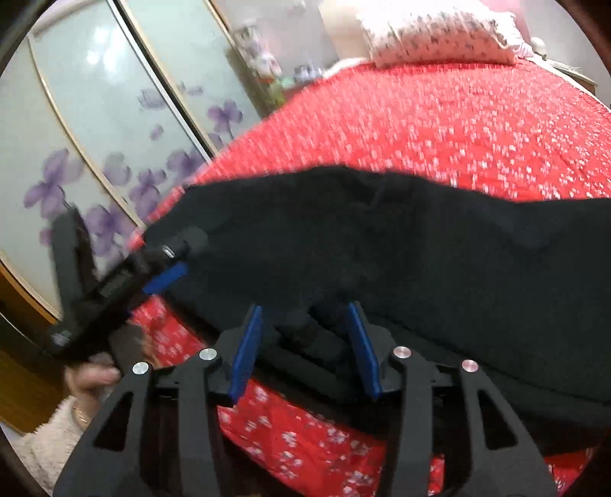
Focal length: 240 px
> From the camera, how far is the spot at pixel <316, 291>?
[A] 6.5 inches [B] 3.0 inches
[A]
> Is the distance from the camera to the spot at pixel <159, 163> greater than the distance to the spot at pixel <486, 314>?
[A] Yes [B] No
[A]
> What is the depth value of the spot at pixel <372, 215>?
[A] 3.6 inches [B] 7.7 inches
[B]
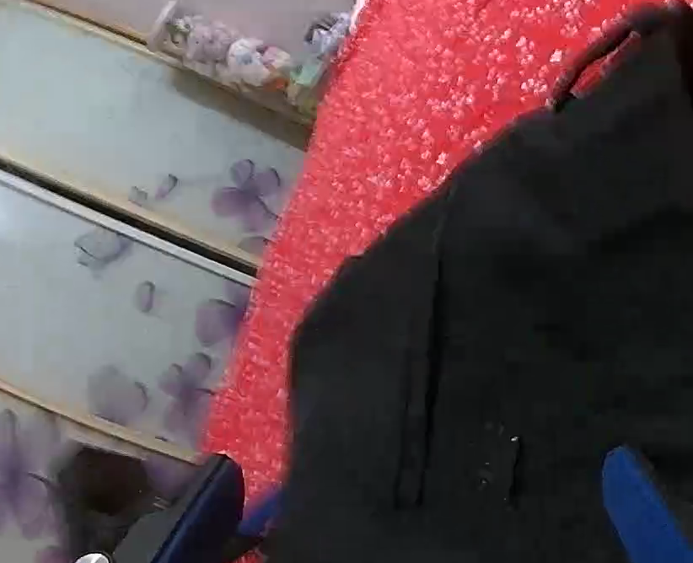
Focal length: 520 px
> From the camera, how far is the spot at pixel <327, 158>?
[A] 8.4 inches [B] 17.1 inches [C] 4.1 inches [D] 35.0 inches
[D]
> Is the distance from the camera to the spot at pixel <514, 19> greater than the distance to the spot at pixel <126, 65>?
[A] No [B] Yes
[A]
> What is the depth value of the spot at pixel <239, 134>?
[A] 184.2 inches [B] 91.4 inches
[B]
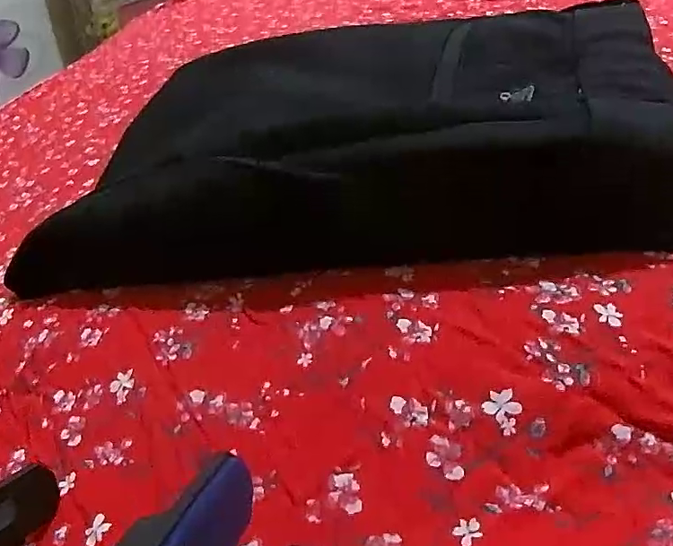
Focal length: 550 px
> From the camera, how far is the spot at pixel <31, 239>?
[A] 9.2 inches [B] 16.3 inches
[A]
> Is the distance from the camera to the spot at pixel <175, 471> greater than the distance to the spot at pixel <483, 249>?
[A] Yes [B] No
[B]
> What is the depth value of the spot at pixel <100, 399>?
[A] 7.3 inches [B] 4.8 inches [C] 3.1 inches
[A]
